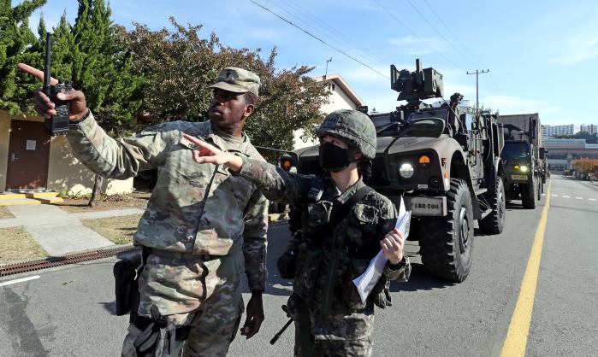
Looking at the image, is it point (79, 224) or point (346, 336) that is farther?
point (79, 224)

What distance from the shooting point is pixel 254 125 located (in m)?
11.0

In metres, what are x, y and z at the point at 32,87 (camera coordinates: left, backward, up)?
(5.83, -8.18, 1.99)

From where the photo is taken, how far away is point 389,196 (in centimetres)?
410

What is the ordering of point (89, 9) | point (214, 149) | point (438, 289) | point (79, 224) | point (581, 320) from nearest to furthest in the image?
1. point (214, 149)
2. point (581, 320)
3. point (438, 289)
4. point (79, 224)
5. point (89, 9)

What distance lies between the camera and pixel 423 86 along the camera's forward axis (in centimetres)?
624

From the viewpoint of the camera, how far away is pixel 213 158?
136cm

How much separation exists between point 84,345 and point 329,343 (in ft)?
6.82

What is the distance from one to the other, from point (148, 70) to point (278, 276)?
840cm

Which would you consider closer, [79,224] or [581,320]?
[581,320]

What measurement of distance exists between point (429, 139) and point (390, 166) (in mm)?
645

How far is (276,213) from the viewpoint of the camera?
9219 millimetres

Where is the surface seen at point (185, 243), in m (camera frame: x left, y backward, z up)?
(0.48, -1.59, -0.28)

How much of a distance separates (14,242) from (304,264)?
19.2ft

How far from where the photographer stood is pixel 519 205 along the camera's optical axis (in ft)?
43.3

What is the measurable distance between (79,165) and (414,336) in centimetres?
1122

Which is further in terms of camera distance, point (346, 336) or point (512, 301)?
point (512, 301)

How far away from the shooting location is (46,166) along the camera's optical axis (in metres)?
10.6

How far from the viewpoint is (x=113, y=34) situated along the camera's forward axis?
10461 mm

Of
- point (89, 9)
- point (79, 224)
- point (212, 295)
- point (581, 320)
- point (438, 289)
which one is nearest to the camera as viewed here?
point (212, 295)

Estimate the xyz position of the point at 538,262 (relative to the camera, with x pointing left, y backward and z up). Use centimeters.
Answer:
(-340, -532, -120)

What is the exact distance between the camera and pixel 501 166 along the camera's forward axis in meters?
7.68

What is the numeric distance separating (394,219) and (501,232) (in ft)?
22.3
